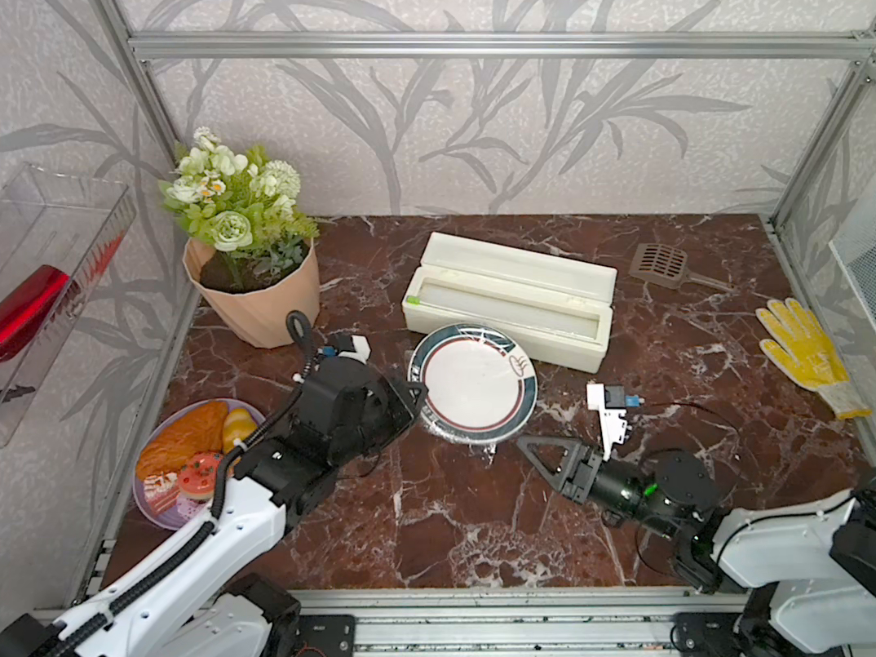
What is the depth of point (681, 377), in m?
1.000
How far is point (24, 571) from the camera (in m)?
0.767
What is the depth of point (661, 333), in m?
1.063
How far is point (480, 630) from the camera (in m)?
0.774
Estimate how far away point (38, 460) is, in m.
0.796
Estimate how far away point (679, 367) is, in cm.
101.6
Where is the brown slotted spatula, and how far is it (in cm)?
(662, 264), 112.7 cm
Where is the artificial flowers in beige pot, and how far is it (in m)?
(249, 252), 0.928 m
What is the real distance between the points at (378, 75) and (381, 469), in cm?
64.7
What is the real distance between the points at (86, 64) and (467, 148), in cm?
62.7
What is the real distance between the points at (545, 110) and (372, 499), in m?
0.715
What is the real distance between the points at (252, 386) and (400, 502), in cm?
32.3
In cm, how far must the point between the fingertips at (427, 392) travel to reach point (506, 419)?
11.3
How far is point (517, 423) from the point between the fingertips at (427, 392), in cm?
12.8
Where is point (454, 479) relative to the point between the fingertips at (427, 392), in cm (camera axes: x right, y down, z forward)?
3.4, 14.7, 8.2
